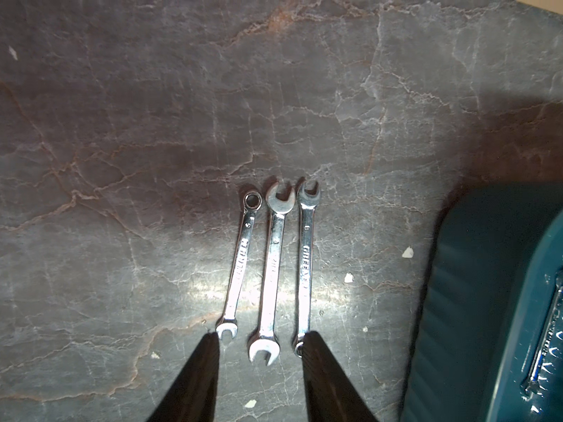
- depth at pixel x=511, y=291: 12 cm
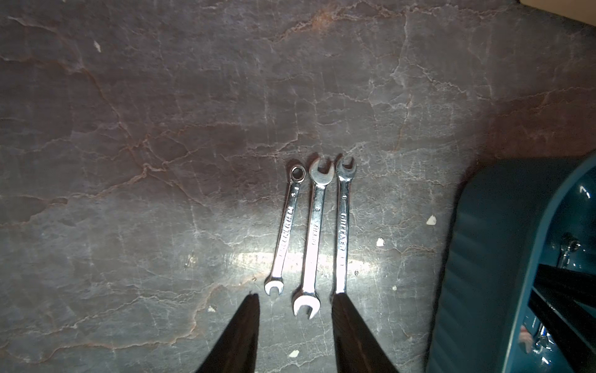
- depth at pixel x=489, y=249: 14 cm
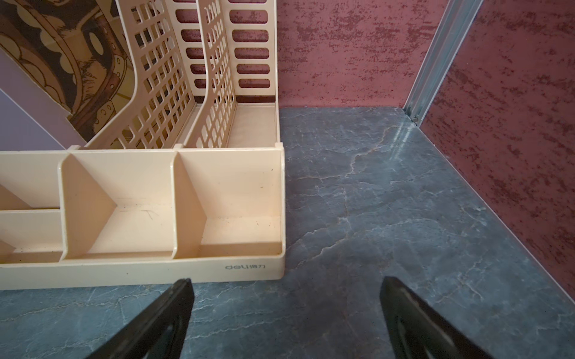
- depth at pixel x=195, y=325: 16 cm
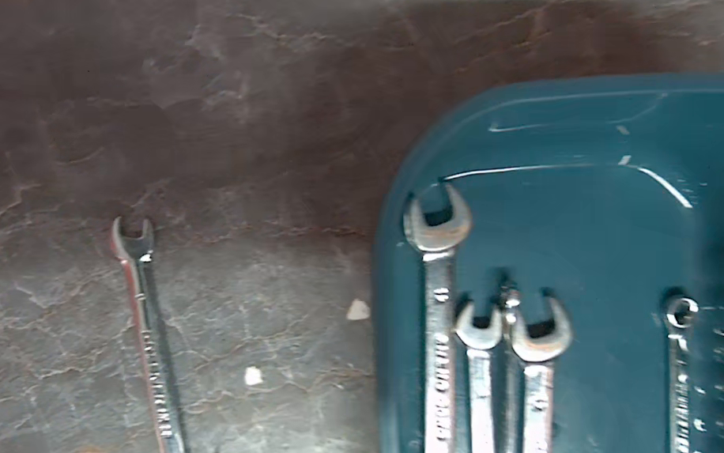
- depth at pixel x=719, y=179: 21 cm
